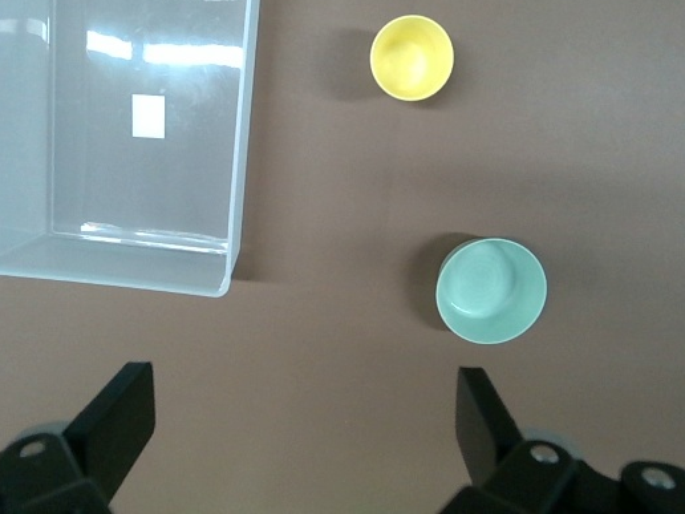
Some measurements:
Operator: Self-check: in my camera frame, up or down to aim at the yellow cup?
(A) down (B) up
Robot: B
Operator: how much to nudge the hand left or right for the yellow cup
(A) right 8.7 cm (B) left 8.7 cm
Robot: A
